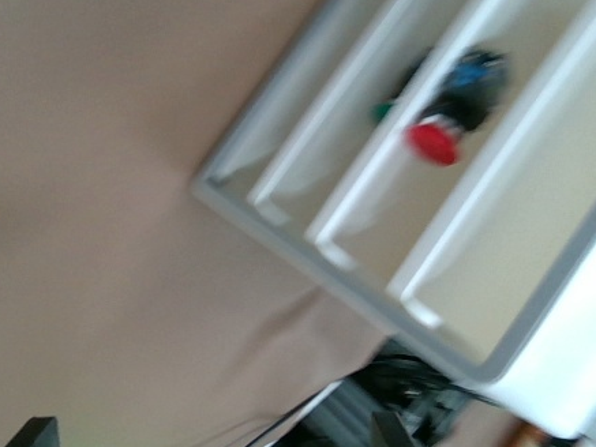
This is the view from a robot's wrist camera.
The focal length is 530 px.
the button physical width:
2.5 cm
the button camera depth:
34.6 cm
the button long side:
3.8 cm
